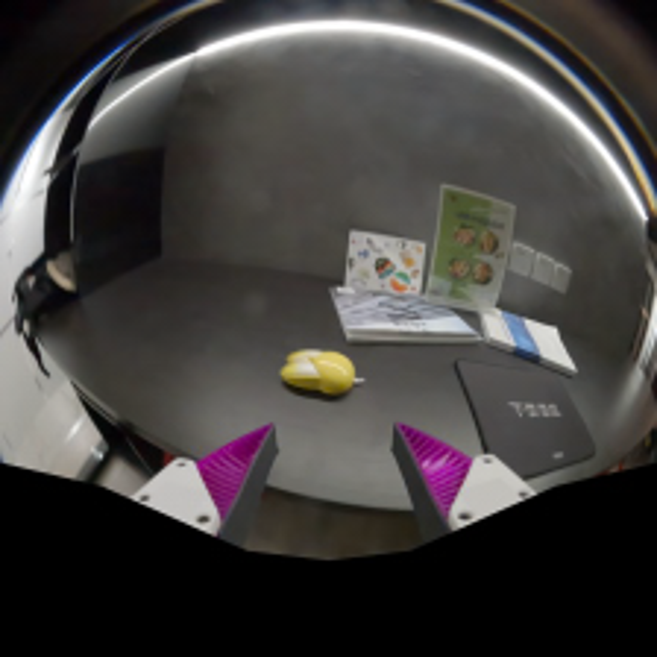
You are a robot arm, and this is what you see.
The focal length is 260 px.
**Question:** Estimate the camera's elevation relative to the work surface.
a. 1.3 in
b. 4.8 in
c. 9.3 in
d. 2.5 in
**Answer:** c.

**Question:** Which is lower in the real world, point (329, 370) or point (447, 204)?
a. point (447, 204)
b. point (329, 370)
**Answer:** b.

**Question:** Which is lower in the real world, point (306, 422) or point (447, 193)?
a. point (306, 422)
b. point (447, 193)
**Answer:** a.

